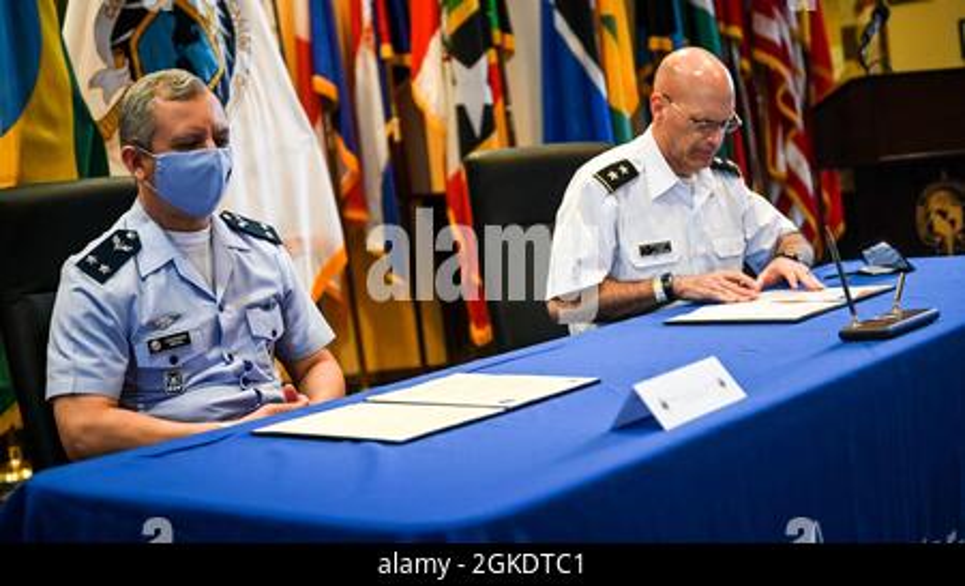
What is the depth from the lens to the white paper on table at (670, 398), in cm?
156.0
